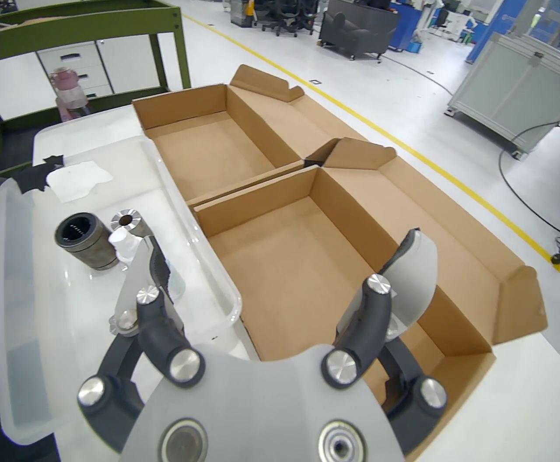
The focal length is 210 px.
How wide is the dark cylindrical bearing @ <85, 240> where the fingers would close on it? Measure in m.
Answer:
Approximately 0.054 meters.
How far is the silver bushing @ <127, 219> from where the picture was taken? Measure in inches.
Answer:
Approximately 11.4 inches.
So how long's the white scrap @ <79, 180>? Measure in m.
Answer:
Approximately 0.076 meters.
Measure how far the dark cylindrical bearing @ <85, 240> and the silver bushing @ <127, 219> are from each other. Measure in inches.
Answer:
Approximately 2.3 inches.
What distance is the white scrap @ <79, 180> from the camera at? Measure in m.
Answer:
Approximately 0.294 meters.
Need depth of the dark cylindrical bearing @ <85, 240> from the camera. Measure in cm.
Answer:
Approximately 24.0 centimeters.
